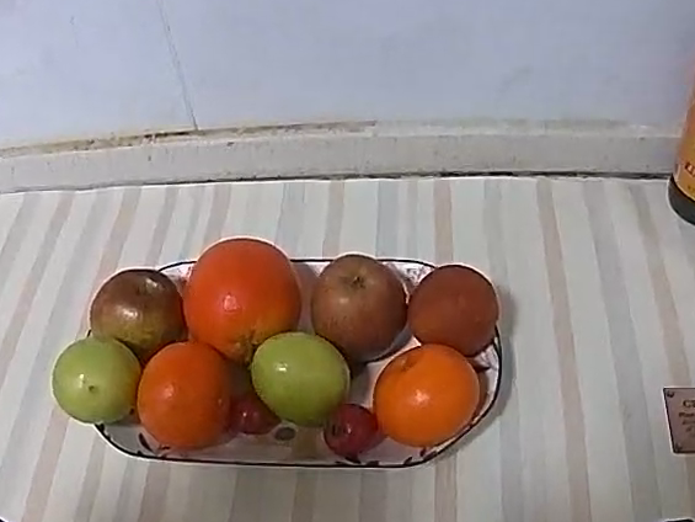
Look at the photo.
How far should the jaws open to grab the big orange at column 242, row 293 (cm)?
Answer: Approximately 7 cm.
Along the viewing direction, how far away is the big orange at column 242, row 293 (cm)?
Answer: 46 cm, roughly.
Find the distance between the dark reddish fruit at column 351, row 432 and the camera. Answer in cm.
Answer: Roughly 43 cm from the viewpoint.
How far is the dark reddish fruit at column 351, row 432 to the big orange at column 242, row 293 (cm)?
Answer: 11 cm or so.
